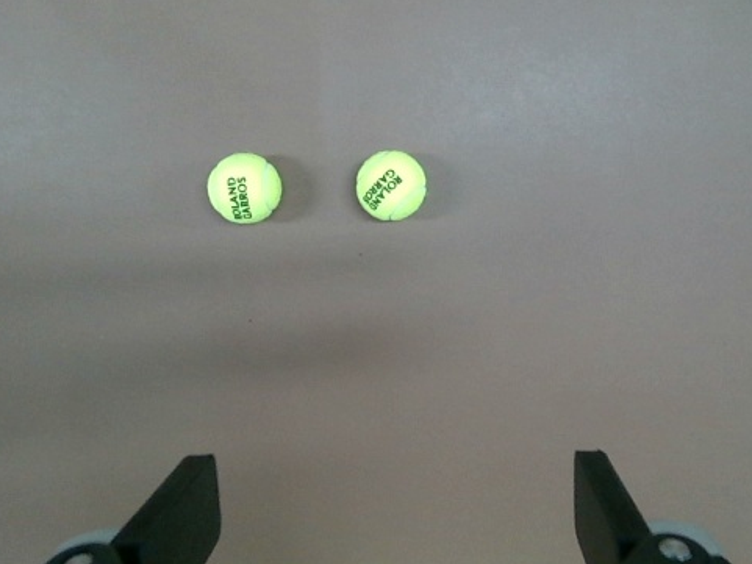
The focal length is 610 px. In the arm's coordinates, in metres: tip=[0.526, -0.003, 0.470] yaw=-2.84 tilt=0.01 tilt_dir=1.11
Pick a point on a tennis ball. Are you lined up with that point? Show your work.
Tennis ball: at (390, 178)
Spot straight below the gripper: (425, 244)
Offset right in the image ≈ -0.031 m
Offset up in the image ≈ 0.070 m
Image right, in the arm's axes = (cos(yaw), sin(yaw)) = (cos(-2.84), sin(-2.84)) = (-0.955, -0.297)
Image up, in the arm's axes = (-sin(yaw), cos(yaw)) = (0.297, -0.955)
Move = offset right × image right + offset up × image up = -0.031 × (-0.955, -0.297) + 0.070 × (0.297, -0.955) = (0.050, -0.058) m
Target = tip + move = (0.526, -0.003) + (0.050, -0.058) = (0.576, -0.061) m
Distance to move = √(0.050² + (-0.058)²) = 0.077 m
Lined up (within 0.02 m)? 0.077 ≥ 0.02, so no
